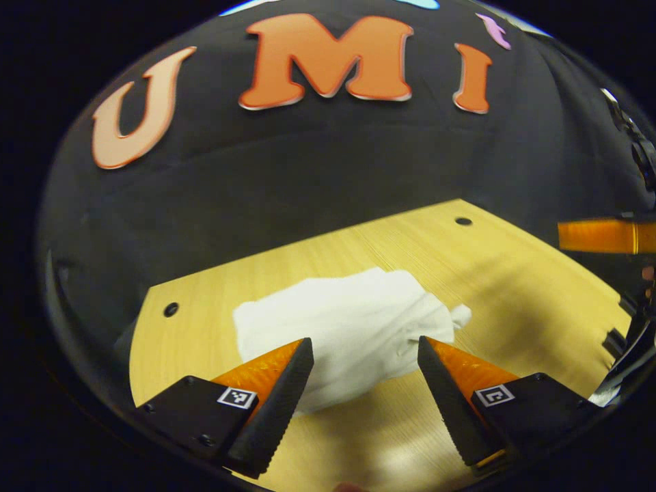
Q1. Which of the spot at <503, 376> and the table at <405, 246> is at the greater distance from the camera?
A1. The table at <405, 246>.

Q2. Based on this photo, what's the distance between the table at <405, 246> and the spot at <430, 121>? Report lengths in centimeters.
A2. 29.8 centimeters.

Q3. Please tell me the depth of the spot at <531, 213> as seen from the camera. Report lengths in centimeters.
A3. 42.7 centimeters.

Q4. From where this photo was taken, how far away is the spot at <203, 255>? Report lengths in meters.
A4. 0.405 meters.

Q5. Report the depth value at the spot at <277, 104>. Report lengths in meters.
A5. 0.253 meters.

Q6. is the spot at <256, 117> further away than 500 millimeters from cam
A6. Nope.

